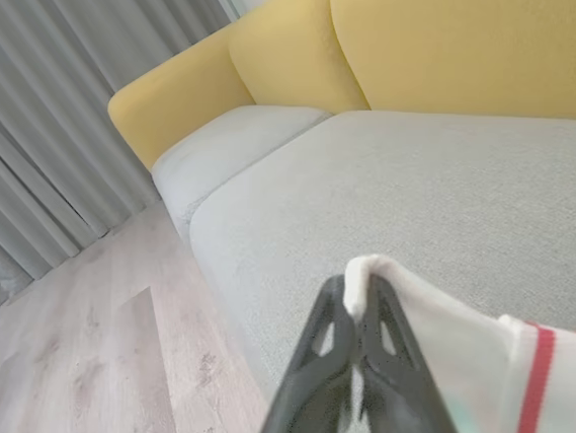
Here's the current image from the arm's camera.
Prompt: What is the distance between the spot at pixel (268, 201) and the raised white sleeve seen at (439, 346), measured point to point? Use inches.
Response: Best guess: 34.6 in.

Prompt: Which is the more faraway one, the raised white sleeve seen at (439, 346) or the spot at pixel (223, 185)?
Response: My answer is the spot at pixel (223, 185).

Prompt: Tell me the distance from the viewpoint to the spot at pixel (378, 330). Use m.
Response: The camera is 0.088 m from the spot at pixel (378, 330).

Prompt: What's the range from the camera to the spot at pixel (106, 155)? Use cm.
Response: Estimated at 317.3 cm.

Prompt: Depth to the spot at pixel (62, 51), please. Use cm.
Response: Its depth is about 300.9 cm.

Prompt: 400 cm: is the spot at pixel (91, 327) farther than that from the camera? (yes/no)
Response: no

